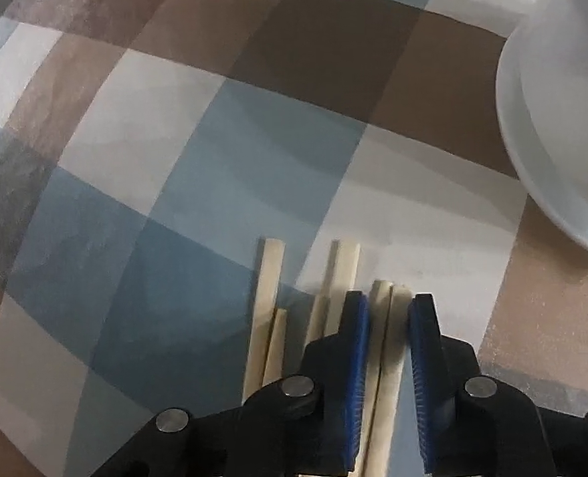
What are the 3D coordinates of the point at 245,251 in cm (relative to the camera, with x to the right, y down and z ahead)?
(-1.6, 0.5, 14.0)

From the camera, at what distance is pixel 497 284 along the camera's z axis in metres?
0.122

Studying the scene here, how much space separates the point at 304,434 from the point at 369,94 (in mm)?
119

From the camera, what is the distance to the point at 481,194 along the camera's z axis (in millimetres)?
129

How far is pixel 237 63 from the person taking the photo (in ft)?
0.522

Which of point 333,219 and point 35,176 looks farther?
point 35,176

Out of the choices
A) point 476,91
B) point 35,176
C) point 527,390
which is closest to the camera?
point 527,390

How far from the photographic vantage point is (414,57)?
5.74 inches

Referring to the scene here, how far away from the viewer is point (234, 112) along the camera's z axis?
15.4cm

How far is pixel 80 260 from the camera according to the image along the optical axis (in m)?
0.152

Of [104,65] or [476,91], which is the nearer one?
[476,91]

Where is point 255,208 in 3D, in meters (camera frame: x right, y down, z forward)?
(-0.013, -0.010, 0.143)

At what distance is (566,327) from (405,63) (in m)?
0.115

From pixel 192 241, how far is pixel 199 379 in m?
0.047

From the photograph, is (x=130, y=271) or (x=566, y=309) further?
(x=130, y=271)

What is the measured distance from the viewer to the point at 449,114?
5.43 inches

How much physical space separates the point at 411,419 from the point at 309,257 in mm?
62

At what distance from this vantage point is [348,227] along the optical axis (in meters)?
0.135

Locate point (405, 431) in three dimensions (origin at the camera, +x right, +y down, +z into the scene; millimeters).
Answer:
(32, 62, 118)

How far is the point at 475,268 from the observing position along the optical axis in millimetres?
124

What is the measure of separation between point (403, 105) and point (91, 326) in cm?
14.6

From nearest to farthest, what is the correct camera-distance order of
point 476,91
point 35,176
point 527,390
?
point 527,390
point 476,91
point 35,176

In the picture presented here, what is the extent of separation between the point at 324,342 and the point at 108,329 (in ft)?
0.302
